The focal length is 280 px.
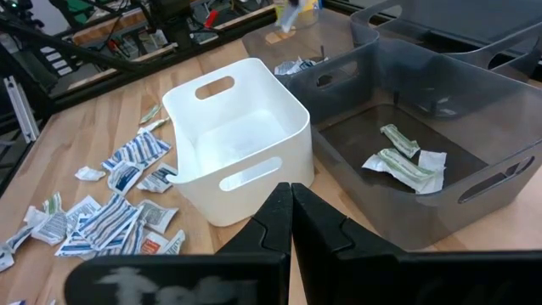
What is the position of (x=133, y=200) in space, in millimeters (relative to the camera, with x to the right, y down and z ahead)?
(-173, 61, 346)

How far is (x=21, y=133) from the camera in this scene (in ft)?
1.97

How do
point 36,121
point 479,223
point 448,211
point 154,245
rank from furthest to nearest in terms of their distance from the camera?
point 36,121 → point 154,245 → point 479,223 → point 448,211

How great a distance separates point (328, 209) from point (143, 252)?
10.20 inches

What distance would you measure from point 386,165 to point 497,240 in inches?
3.94

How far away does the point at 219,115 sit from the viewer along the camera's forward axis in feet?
1.32

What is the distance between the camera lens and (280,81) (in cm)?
30.4

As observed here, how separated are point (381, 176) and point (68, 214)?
0.38 metres

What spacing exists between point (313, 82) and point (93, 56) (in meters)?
0.59

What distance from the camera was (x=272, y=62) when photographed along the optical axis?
19.53 inches

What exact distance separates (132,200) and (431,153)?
1.133 feet

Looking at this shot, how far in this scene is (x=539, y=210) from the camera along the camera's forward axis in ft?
0.70

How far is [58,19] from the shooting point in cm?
219.8

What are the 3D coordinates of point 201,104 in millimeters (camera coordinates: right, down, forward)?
(-96, -66, 382)

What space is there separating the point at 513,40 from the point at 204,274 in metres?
0.34

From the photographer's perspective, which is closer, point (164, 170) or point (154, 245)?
point (154, 245)

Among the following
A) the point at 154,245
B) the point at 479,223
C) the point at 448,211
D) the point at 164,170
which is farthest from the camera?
the point at 164,170

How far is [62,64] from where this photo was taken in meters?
1.61

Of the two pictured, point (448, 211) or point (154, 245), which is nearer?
point (448, 211)

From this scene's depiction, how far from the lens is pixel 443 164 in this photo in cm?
25.3

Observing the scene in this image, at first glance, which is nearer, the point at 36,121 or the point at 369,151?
the point at 369,151

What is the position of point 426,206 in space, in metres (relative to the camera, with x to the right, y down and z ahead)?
(0.100, 0.035, 0.176)

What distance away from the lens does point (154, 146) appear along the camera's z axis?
41.8 centimetres
